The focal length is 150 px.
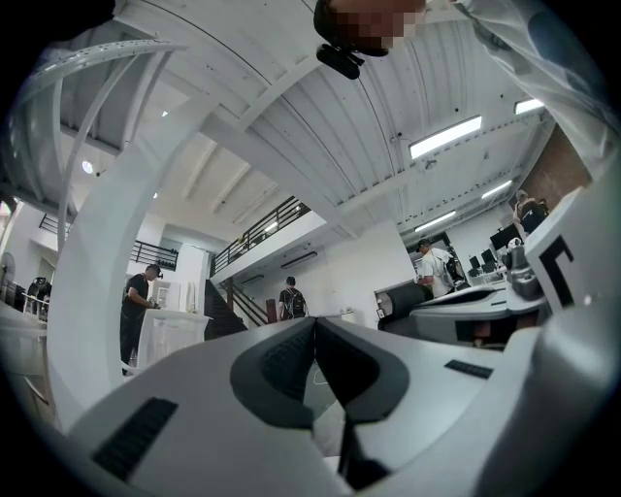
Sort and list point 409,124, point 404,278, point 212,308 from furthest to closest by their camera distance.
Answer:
point 404,278 > point 212,308 > point 409,124

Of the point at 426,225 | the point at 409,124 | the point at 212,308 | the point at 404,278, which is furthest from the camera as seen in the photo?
the point at 426,225

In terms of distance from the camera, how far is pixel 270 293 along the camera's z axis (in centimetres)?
423.7

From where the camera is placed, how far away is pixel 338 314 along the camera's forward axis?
3099mm

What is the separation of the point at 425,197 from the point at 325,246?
9.138ft

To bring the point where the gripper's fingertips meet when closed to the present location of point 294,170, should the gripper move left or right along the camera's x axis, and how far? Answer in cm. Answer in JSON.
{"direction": "left", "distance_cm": 26.2}

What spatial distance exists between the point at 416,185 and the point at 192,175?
5824 mm

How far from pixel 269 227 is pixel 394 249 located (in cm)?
315.3

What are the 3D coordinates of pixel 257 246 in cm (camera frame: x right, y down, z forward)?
(-143.5, -4.9, 356.6)

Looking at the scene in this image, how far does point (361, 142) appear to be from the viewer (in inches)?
63.60

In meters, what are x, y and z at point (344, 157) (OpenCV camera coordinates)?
(0.420, -1.240, 1.800)

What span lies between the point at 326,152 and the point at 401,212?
2.519 meters

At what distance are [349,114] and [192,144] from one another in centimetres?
386.3

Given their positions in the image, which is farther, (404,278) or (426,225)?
(426,225)

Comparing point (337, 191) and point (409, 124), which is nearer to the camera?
point (409, 124)

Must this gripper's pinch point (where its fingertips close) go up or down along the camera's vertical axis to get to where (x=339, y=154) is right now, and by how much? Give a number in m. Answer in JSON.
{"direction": "up", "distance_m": 1.300}

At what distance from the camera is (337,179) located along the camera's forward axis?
212.4cm

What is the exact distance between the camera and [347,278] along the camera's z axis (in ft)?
10.963

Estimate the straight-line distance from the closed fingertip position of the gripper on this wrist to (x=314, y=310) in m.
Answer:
3.688

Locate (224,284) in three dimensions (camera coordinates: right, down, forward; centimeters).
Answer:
(-281.8, 116.4, 411.4)

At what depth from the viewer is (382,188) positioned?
2.254m

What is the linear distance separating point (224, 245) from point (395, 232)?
224.04 inches

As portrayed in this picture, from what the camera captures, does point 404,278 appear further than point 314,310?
No

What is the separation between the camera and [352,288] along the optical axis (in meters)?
3.217

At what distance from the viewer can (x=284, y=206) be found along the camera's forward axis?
12.158ft

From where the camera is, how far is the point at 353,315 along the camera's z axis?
281.4 cm

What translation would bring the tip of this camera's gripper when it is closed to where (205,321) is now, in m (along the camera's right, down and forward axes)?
(-0.722, 0.431, 0.658)
